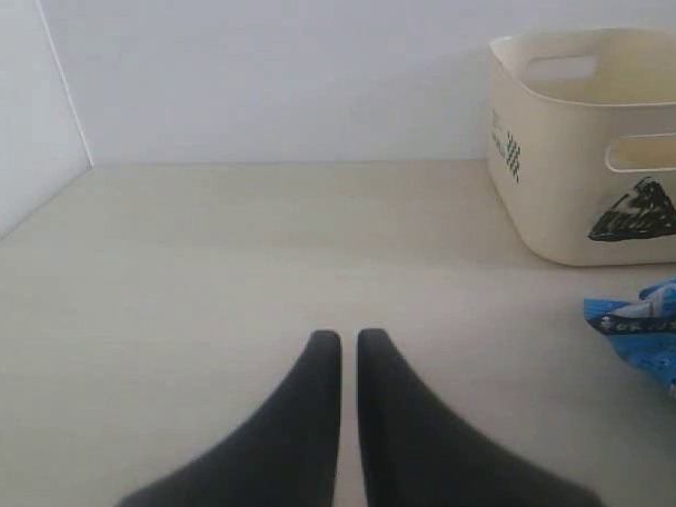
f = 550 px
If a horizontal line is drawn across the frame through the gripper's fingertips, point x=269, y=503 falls below it.
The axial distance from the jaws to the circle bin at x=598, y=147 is 11.0in.
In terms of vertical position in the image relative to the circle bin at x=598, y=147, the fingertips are further down.
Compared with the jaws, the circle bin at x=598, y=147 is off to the right.
